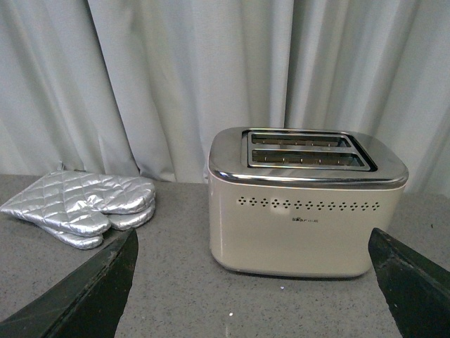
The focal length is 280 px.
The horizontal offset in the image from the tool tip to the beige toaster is 7.8 centimeters to the right.
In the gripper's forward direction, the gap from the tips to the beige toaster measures 19.6 centimeters.
